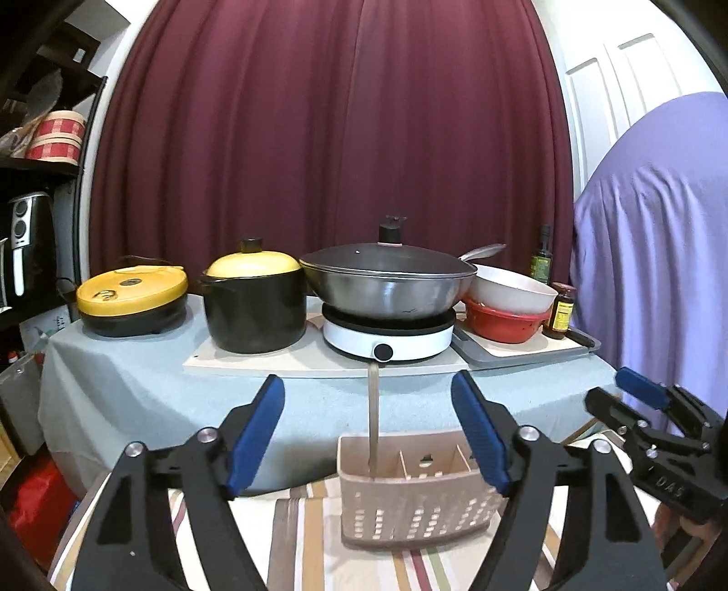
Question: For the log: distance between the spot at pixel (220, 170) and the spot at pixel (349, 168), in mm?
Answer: approx. 417 mm

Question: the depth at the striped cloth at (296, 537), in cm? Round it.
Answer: approx. 24 cm

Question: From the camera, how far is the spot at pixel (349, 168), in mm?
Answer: approx. 756 mm

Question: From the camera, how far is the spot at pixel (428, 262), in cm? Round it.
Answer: approx. 44 cm

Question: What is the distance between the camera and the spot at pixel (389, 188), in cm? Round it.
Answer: approx. 79 cm

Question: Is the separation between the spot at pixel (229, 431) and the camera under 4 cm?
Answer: nope

